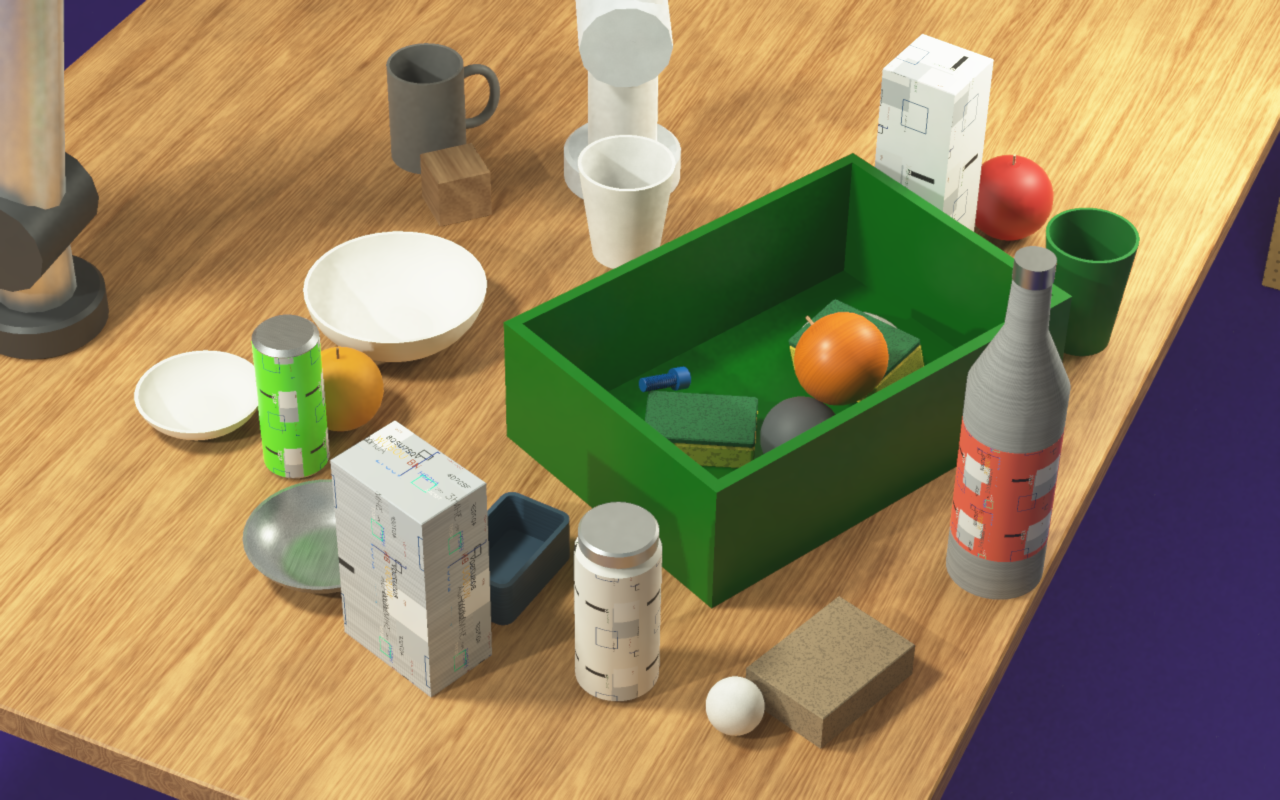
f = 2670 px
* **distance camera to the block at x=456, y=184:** 7.9 ft
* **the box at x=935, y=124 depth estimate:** 7.4 ft
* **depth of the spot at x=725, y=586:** 6.7 ft
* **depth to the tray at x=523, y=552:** 6.9 ft
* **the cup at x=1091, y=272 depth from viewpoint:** 7.3 ft
